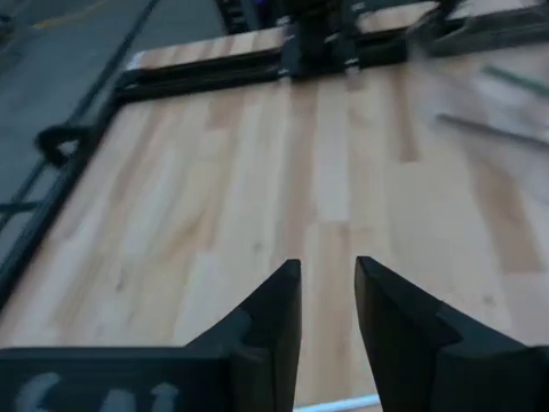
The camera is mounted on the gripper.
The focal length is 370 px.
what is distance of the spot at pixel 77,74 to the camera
2828 millimetres or so.

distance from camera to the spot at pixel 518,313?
The camera is 303 millimetres from the spot at pixel 518,313.

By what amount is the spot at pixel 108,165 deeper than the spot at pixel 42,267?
Around 108 millimetres deeper.

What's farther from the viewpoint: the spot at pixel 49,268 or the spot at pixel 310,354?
The farther one is the spot at pixel 49,268.

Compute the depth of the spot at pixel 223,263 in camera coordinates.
The depth is 413 millimetres.

